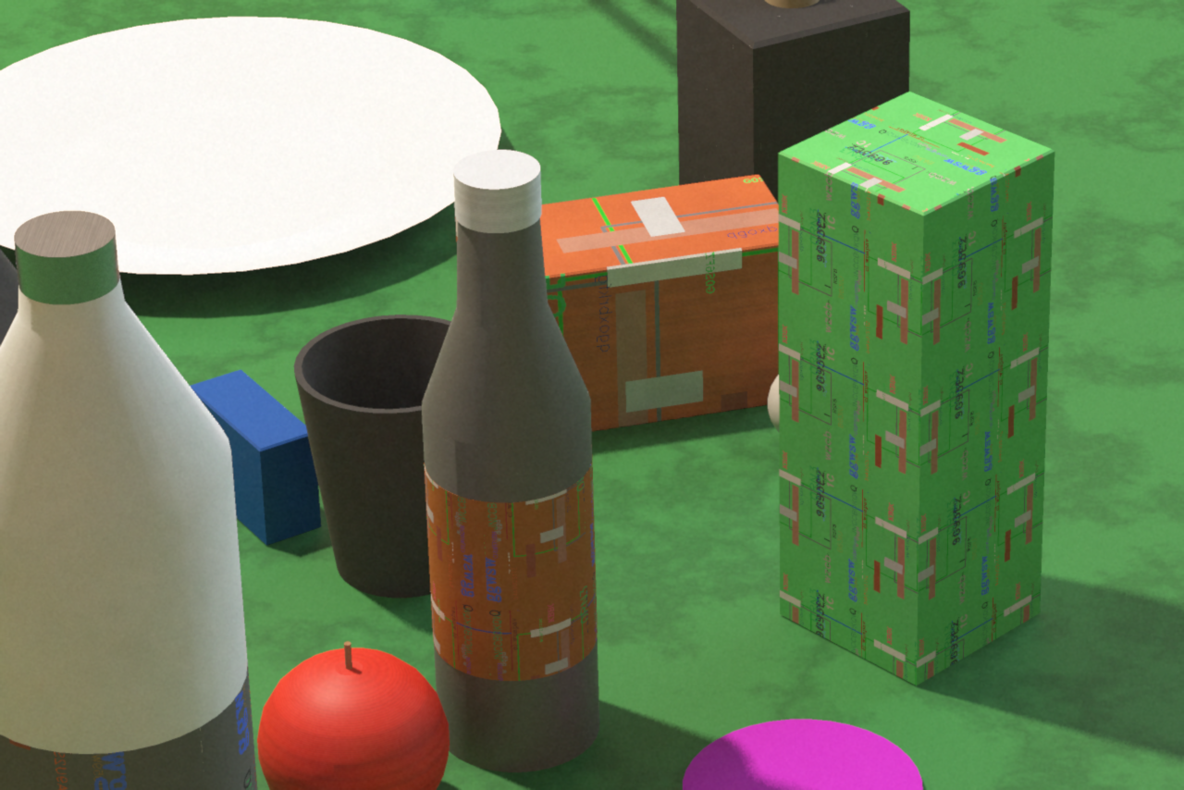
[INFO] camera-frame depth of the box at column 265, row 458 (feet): 5.5
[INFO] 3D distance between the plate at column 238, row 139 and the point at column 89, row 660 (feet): 2.5
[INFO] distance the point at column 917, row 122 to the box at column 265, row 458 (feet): 1.0
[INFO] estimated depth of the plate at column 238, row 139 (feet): 6.6
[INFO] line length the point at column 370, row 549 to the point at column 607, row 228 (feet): 0.6
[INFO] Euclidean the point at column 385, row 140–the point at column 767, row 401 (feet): 1.0
